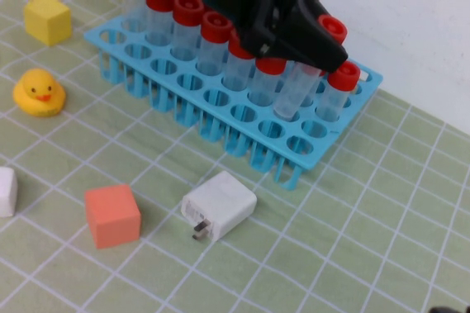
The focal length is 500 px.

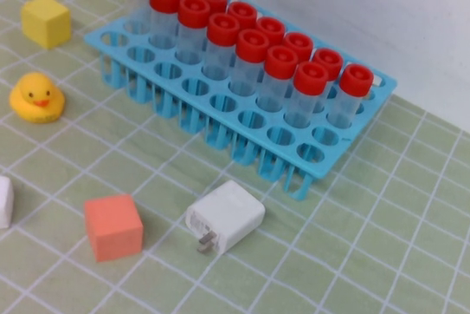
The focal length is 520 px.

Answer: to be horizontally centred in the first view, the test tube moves left.
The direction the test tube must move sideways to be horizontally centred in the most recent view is left.
